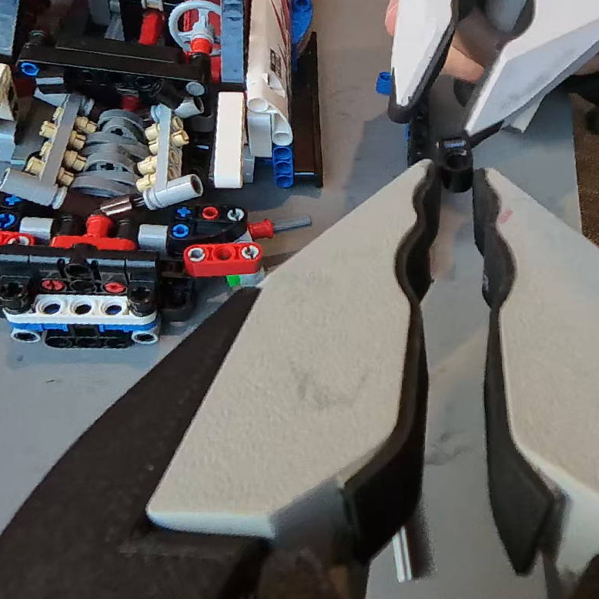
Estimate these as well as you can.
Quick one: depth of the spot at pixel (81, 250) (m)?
0.198

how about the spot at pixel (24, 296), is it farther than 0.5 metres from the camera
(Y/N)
N

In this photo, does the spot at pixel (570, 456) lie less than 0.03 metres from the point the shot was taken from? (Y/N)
N

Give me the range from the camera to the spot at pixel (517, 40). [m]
0.148

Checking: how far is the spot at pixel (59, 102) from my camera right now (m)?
0.228

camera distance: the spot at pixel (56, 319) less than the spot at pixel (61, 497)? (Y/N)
N

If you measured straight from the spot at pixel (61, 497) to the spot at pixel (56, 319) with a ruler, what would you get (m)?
0.136

